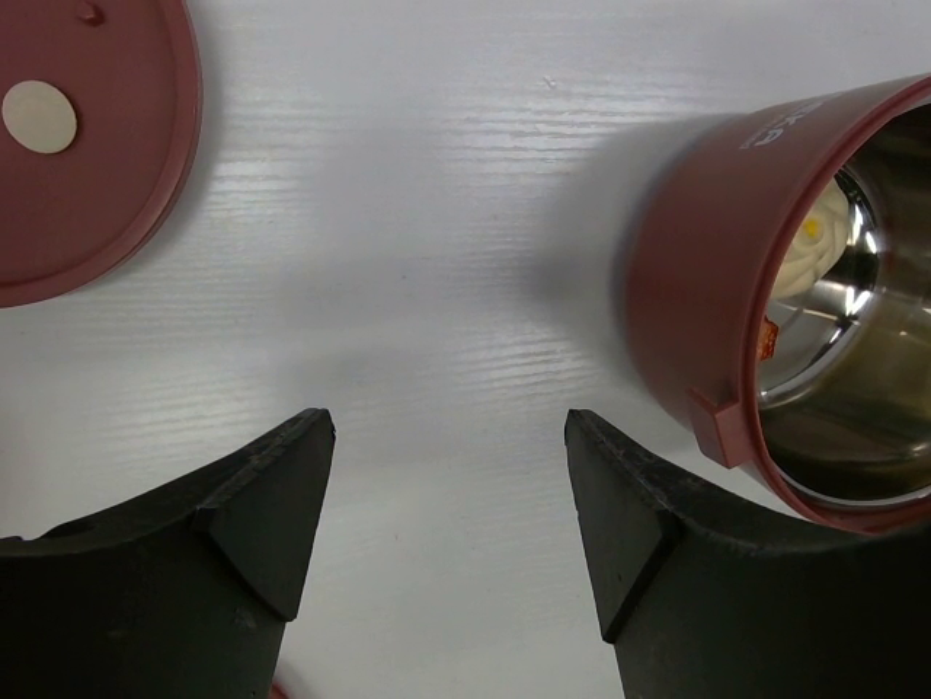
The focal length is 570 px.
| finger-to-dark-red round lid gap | 143 mm. |
